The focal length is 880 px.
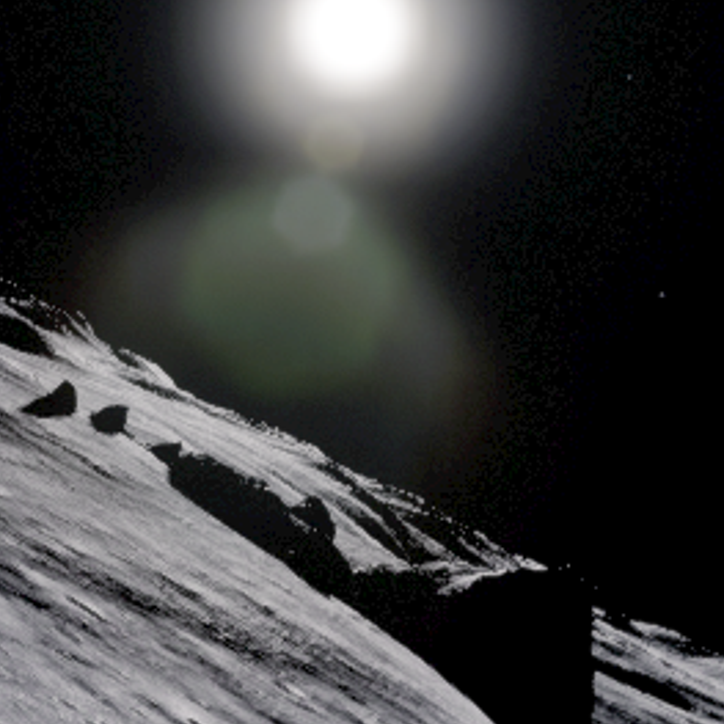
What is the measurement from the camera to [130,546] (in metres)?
23.9

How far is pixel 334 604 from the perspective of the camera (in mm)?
34170

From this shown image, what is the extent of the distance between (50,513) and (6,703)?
39.7ft

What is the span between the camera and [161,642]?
677 inches

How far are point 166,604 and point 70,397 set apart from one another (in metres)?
25.7

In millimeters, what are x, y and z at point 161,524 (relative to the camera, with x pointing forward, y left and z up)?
(29241, 6418, -4763)

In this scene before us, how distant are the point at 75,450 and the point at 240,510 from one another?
35.6ft

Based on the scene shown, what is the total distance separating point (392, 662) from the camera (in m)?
29.3

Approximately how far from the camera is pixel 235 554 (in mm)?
31365

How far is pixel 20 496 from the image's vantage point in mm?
22831

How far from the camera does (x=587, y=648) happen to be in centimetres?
3973

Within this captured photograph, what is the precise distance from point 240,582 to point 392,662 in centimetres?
562

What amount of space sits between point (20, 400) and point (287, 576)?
1510 cm

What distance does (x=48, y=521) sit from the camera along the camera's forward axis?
21.8 m

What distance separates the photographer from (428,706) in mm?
25192

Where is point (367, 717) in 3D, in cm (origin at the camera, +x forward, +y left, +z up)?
(1996, -3, -689)

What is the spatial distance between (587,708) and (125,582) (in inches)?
938

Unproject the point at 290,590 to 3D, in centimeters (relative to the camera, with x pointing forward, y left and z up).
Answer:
(3055, 241, -693)
